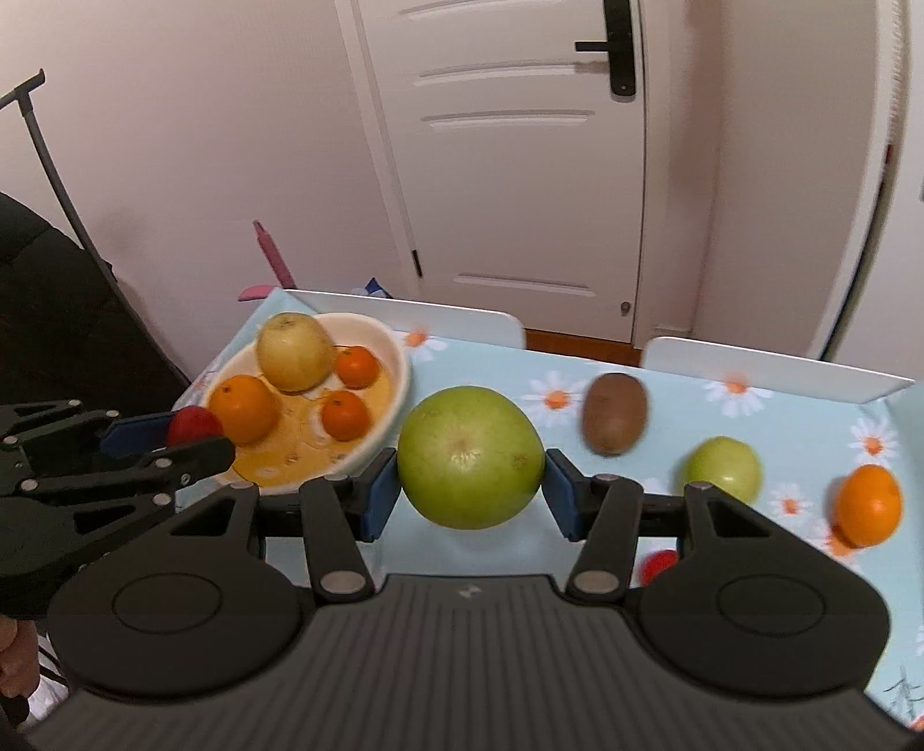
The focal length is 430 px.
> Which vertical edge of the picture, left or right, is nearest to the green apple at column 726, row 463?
right
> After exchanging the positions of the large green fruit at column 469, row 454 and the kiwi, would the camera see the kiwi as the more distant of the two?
no
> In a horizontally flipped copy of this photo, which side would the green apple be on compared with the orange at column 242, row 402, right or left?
left
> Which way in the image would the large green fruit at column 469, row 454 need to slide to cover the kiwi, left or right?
right
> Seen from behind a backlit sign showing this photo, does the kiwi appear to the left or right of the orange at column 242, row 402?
left
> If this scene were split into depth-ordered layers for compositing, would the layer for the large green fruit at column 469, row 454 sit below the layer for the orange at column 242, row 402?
no
